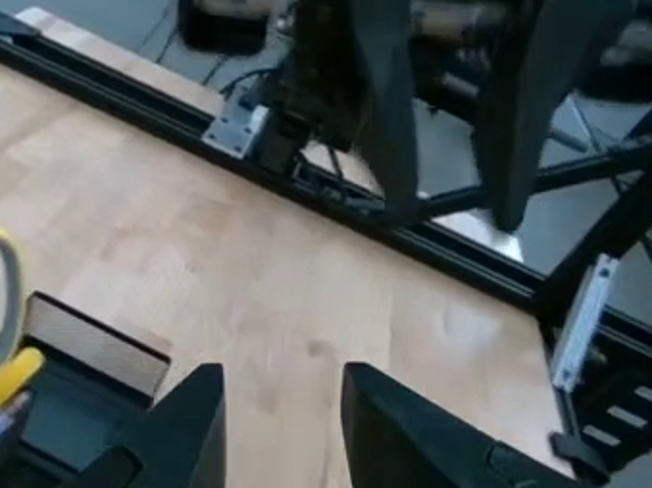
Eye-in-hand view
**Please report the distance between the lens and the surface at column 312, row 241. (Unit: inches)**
approximately 26.6 in

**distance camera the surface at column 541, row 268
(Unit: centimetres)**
approximately 260.9 cm

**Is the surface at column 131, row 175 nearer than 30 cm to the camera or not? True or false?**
false

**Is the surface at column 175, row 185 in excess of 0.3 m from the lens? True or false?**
true

